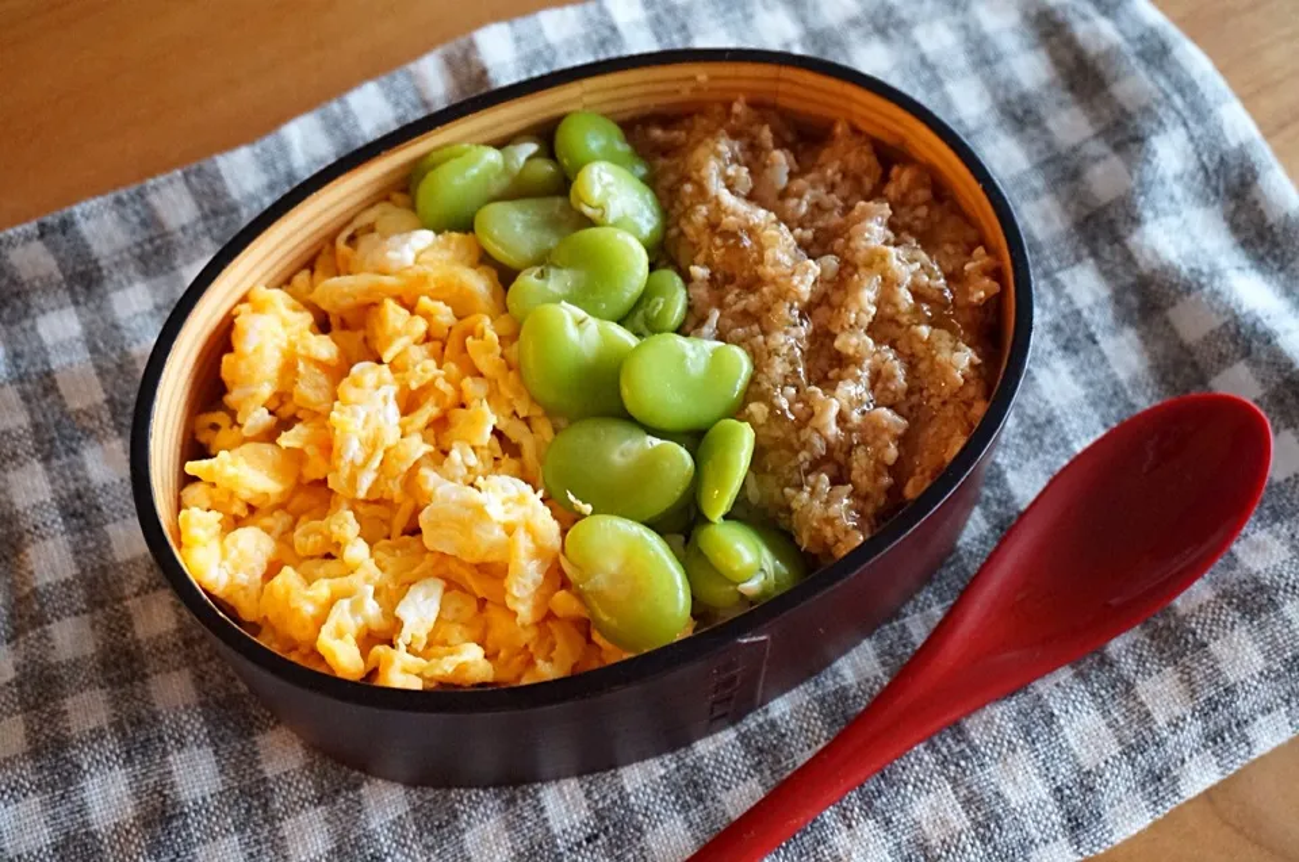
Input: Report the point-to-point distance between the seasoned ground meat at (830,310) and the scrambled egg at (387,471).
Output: 9 cm
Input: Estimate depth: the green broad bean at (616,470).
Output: 35 cm
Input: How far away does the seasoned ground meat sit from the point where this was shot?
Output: 37 cm
